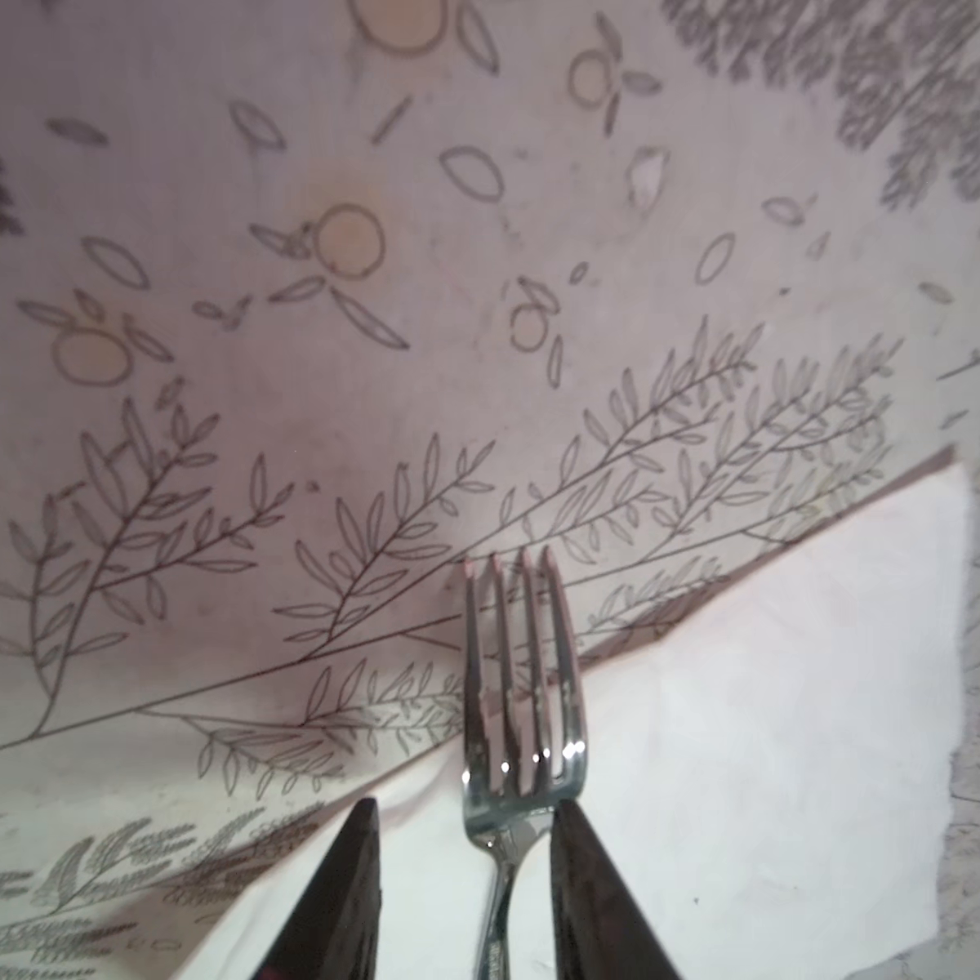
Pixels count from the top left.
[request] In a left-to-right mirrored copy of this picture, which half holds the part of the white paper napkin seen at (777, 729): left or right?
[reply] Left
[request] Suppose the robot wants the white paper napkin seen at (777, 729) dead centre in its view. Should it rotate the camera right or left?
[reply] Right
